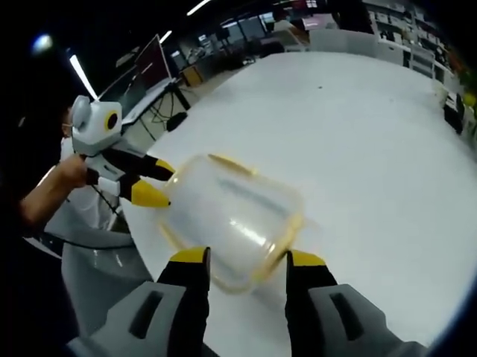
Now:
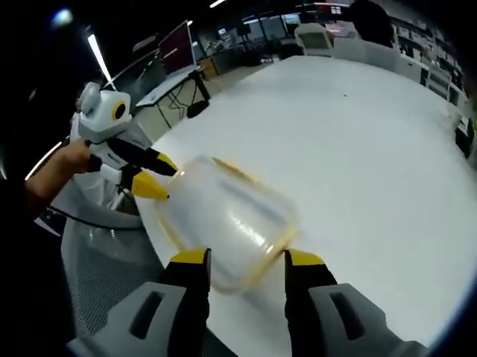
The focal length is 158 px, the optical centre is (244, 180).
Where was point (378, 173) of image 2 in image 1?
[359, 166]
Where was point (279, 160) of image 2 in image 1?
[254, 166]
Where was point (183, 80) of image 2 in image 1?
[162, 93]
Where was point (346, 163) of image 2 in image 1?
[324, 160]
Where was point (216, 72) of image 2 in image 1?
[200, 79]
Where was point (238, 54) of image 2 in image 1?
[220, 59]
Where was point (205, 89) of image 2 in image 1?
[184, 99]
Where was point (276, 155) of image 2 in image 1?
[250, 161]
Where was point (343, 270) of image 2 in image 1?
hidden
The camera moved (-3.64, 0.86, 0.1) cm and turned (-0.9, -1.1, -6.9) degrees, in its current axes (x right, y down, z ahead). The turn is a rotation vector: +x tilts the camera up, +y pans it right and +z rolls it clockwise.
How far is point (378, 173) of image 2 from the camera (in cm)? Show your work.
In image 1: (359, 166)
Lens distortion: too large to triangulate
Depth by eye ≈ 18.5 cm
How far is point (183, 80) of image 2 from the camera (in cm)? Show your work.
In image 1: (162, 93)
Lens distortion: too large to triangulate
Depth by eye ≈ 49.9 cm
